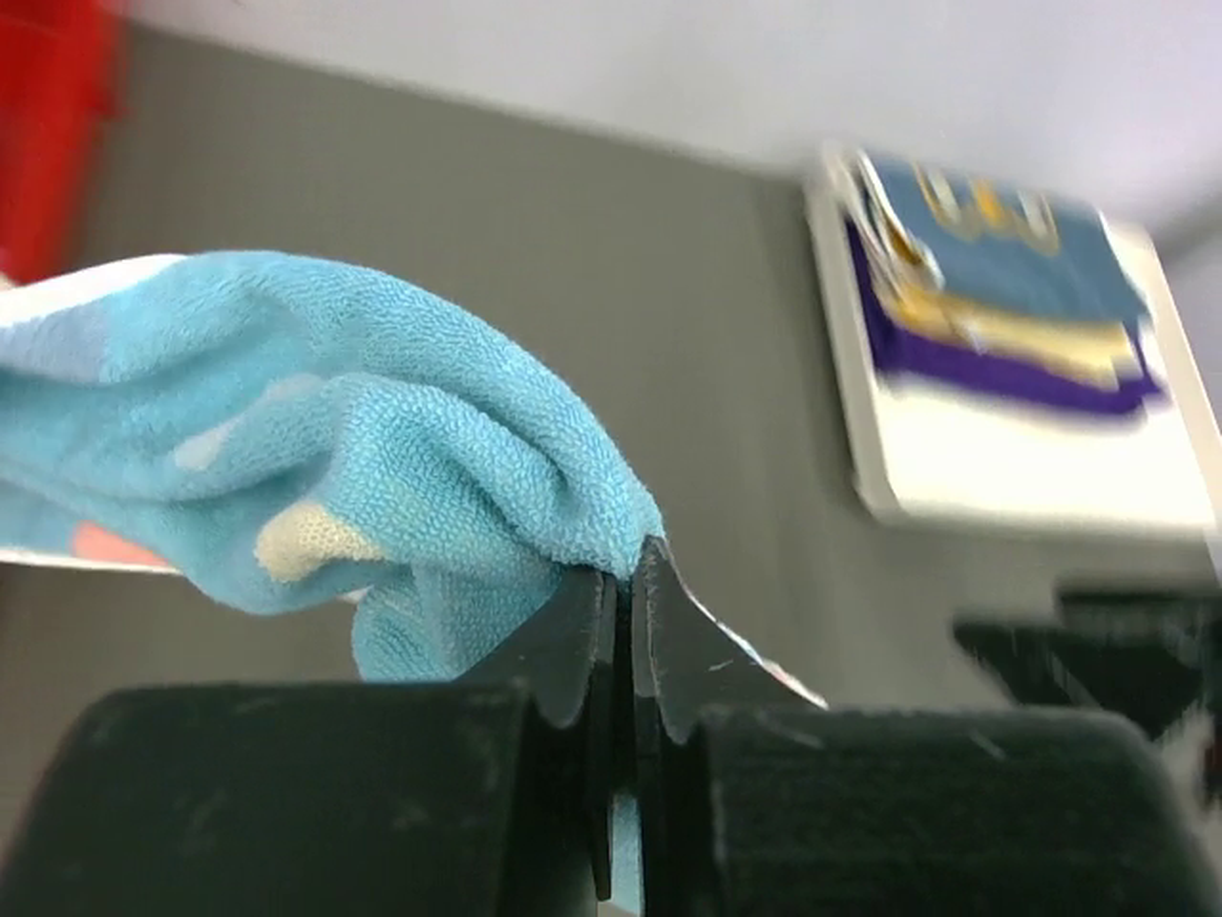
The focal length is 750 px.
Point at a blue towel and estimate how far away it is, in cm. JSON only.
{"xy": [308, 430], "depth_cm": 13.2}
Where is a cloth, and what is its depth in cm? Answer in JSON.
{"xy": [978, 239], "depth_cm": 54.2}
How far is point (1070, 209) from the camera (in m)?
0.613
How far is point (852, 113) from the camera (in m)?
0.568
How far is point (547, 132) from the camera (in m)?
0.539
